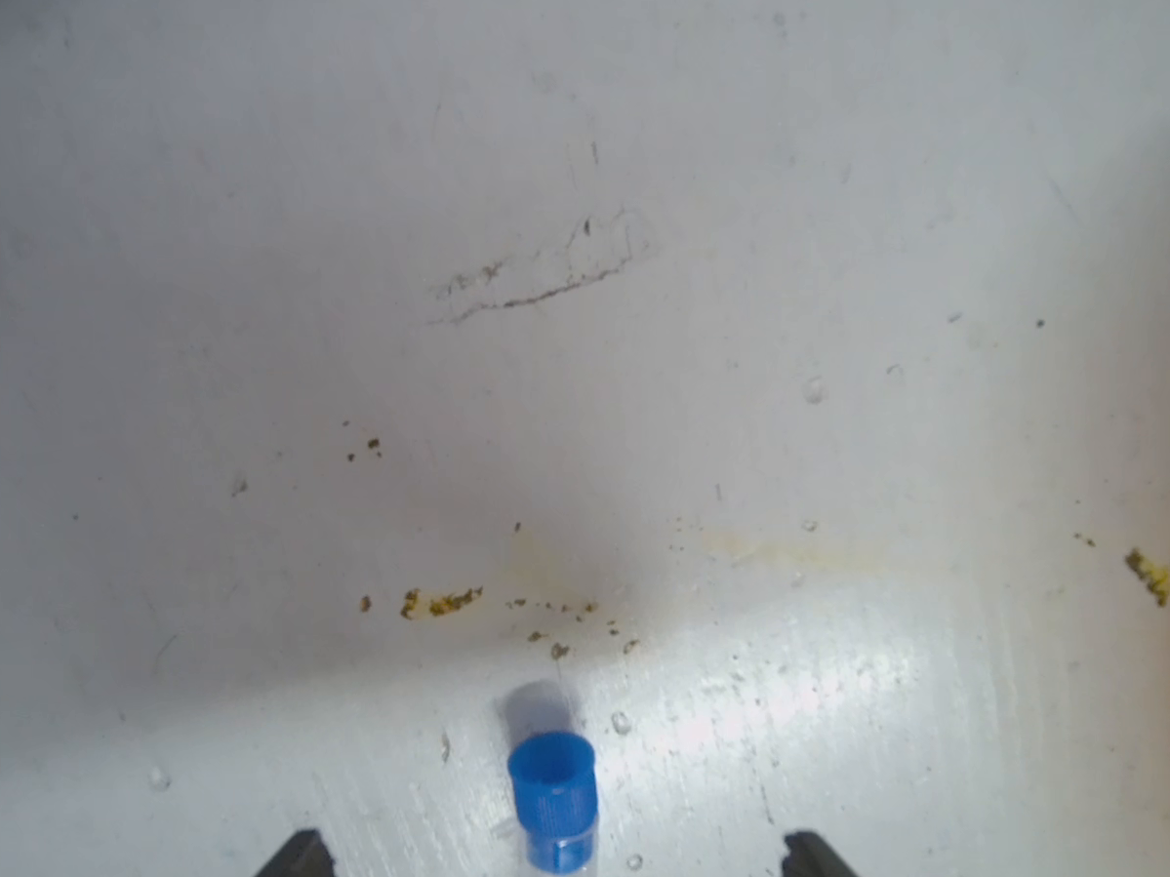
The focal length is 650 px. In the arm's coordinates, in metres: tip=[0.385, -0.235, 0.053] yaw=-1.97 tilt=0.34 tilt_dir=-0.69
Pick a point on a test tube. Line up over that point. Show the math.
Test tube: pixel (550, 765)
Where the gripper would land: (493, 717)
Offset right in the picture ~ 0.010 m
Offset up in the picture ~ -0.006 m
Picture right, in the arm's axes = (cos(yaw), sin(yaw)) = (cos(-1.97), sin(-1.97)) = (-0.389, -0.921)
Picture up, in the arm's axes = (-sin(yaw), cos(yaw)) = (0.921, -0.389)
Move = offset right * picture right + offset up * picture up = 0.010 * (-0.389, -0.921) + (-0.006) * (0.921, -0.389) = (-0.009, -0.007) m
Target = tip + move = (0.385, -0.235) + (-0.009, -0.007) = (0.376, -0.242) m
Length of the move = sqrt((-0.009)**2 + (-0.007)**2) = 0.011 m
Lined up to begin with (within 0.02 m)? 0.011 < 0.02, so yes
